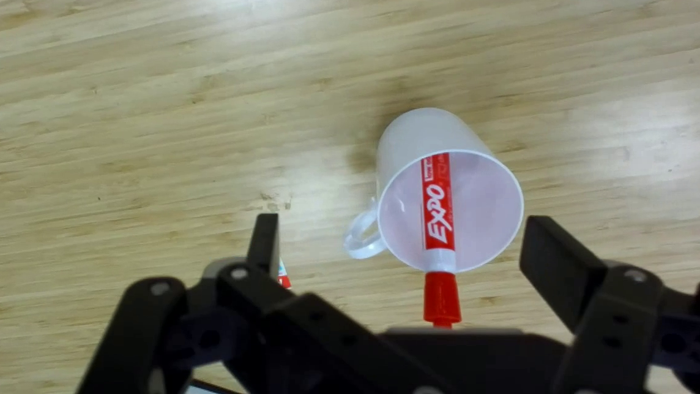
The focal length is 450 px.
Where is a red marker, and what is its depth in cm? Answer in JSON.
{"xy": [440, 304], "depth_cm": 22.5}
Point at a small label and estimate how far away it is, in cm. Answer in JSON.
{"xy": [437, 198], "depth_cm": 24.2}
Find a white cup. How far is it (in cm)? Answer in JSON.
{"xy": [426, 132], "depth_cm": 24.7}
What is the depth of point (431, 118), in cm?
27.0
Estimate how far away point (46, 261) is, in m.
0.38
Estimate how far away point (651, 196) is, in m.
0.31
